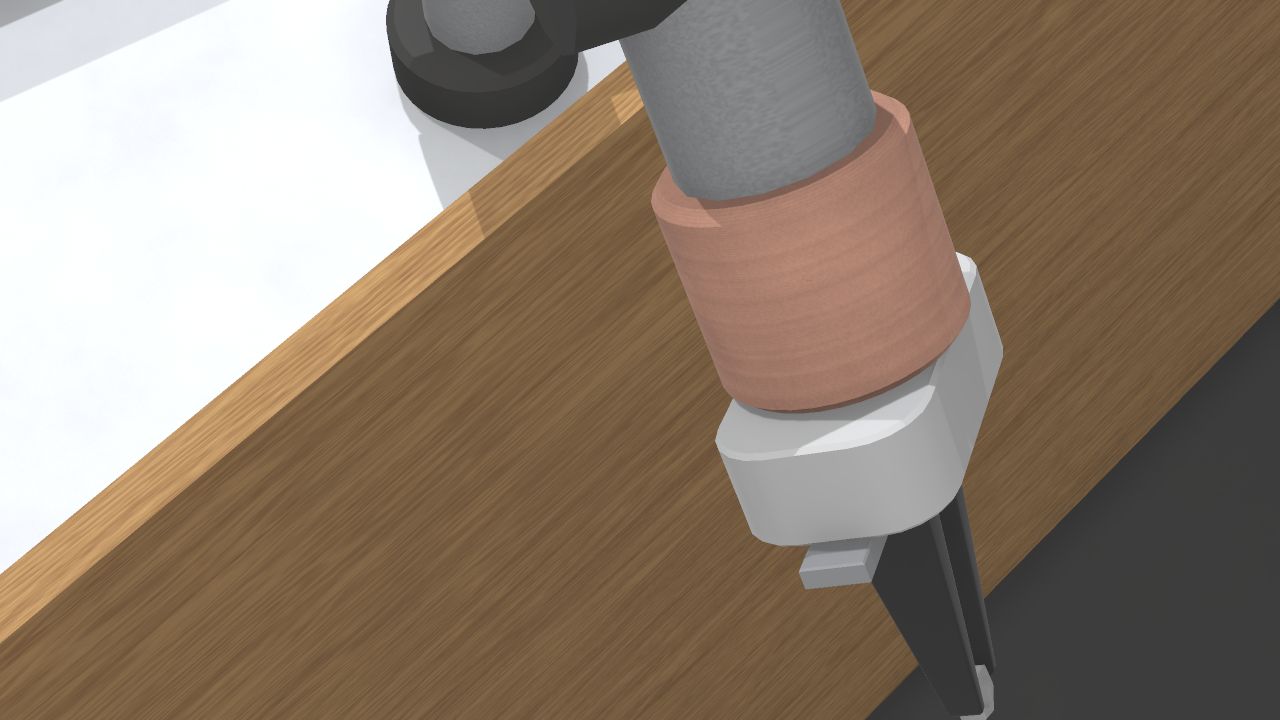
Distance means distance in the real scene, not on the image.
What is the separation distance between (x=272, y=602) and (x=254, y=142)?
0.235 m

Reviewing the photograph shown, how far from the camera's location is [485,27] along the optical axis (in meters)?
0.980

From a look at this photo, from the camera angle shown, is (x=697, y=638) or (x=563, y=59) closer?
(x=563, y=59)

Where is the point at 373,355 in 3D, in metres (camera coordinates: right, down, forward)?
(-0.096, -0.002, 0.818)

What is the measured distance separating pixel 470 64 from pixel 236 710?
0.967 ft

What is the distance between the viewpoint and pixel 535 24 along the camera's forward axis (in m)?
1.003

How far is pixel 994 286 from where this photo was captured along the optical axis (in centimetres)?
135.6

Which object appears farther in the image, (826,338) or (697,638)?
(697,638)

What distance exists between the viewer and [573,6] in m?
0.474

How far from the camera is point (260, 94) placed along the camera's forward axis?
1030 mm

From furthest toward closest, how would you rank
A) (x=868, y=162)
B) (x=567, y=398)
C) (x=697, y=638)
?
(x=697, y=638) → (x=567, y=398) → (x=868, y=162)

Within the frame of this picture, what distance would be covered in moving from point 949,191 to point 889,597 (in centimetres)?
63.7

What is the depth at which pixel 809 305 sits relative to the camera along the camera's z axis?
0.512 m

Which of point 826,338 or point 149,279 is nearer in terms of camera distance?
point 826,338

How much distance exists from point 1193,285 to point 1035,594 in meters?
0.319

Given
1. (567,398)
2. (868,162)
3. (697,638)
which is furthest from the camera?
(697,638)

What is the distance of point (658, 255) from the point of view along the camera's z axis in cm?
95.3

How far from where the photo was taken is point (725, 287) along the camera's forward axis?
51.8cm

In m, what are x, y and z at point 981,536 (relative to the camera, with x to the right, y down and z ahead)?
(0.266, 0.137, 1.766)

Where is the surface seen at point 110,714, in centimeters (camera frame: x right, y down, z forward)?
(-19.7, 13.2, 84.2)

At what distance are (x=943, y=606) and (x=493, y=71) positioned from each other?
1.585 feet

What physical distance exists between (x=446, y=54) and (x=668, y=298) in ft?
0.476

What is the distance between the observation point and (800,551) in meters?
1.406
